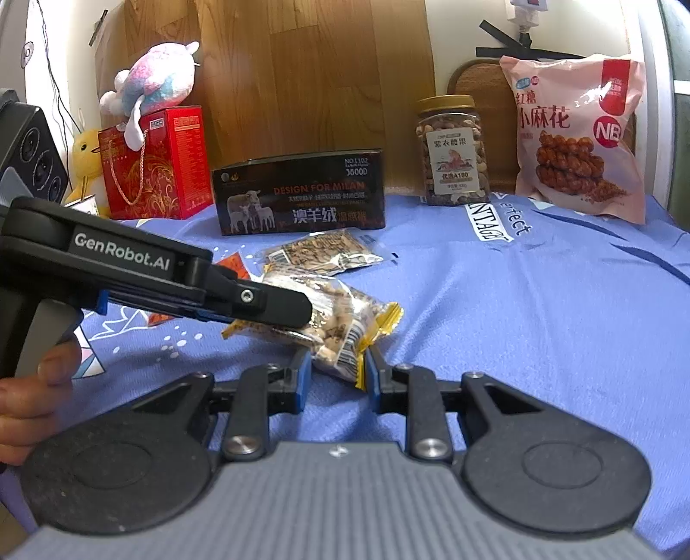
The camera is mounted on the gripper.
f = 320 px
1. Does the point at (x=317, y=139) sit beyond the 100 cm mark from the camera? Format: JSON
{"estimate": false}
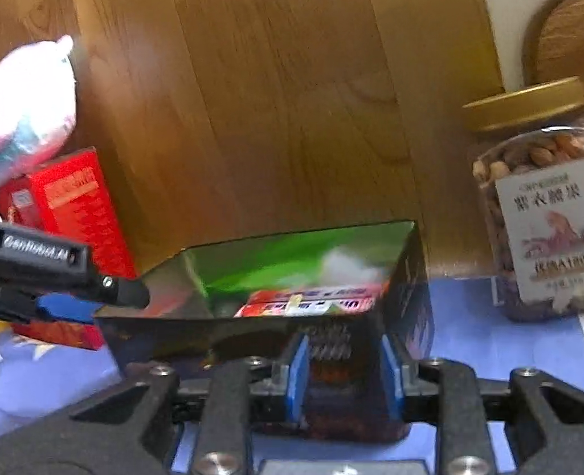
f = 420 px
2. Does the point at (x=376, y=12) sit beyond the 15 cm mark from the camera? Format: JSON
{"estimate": true}
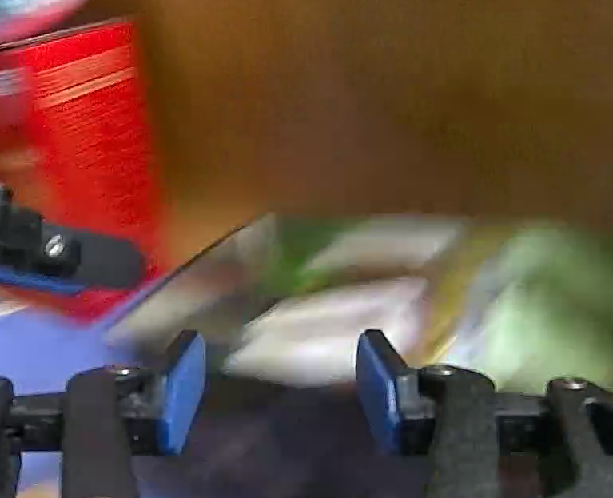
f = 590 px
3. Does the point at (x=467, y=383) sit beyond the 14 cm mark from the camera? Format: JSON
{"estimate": false}
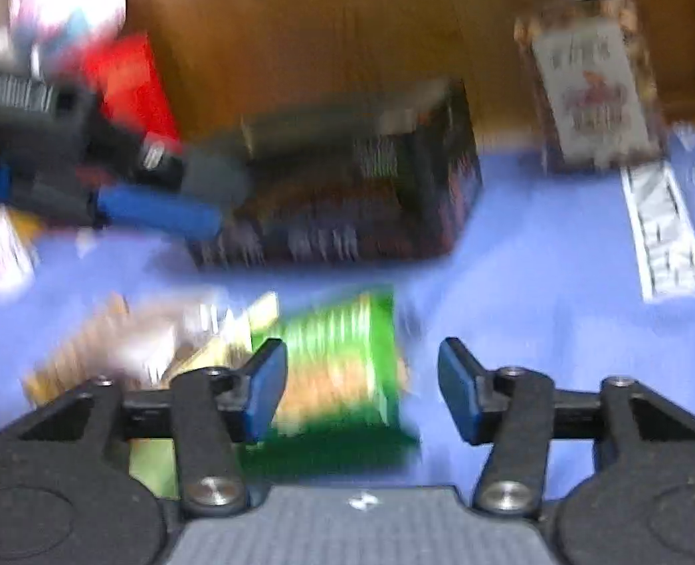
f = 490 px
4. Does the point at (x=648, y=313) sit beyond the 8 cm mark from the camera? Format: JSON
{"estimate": true}
